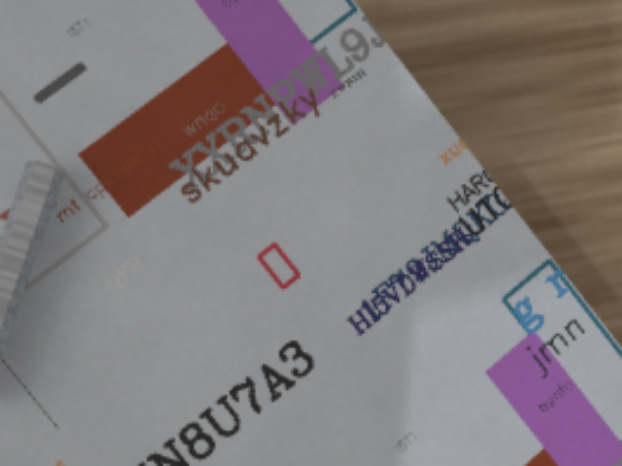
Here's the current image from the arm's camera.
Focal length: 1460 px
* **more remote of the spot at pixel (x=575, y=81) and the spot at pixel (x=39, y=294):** spot at pixel (x=575, y=81)
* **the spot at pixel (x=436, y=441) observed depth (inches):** 6.3
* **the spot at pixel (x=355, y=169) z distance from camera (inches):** 6.4
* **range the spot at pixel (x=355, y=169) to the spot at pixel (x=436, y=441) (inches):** 1.2
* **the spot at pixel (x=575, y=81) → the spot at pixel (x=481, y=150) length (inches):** 0.6
